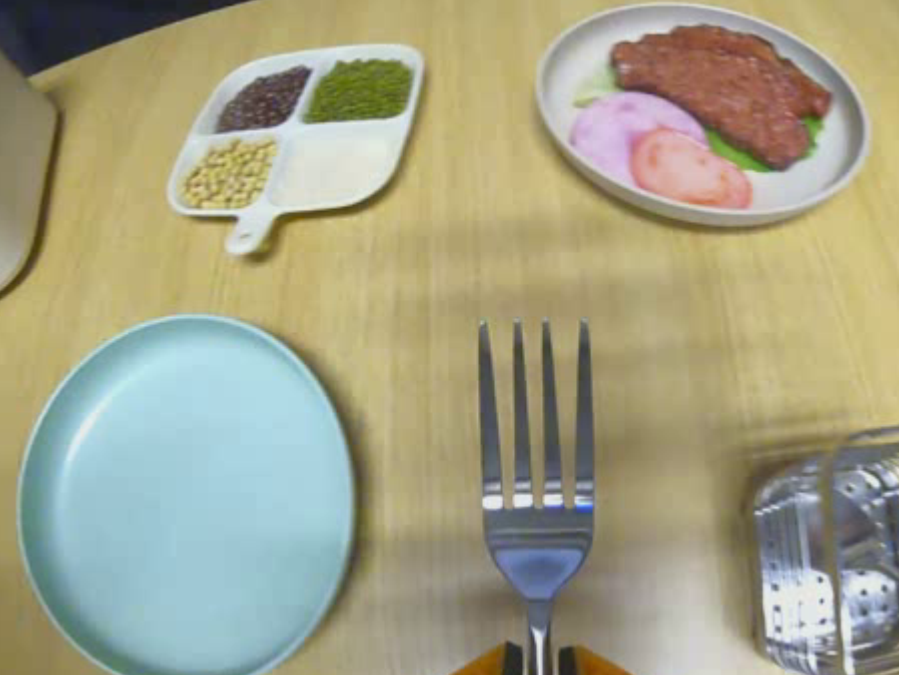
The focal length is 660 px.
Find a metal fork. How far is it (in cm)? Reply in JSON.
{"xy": [533, 521], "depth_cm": 14.6}
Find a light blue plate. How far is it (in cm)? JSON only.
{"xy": [185, 461], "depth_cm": 30.1}
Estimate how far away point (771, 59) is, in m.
0.35
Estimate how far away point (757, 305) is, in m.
0.32
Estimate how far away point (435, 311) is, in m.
0.33
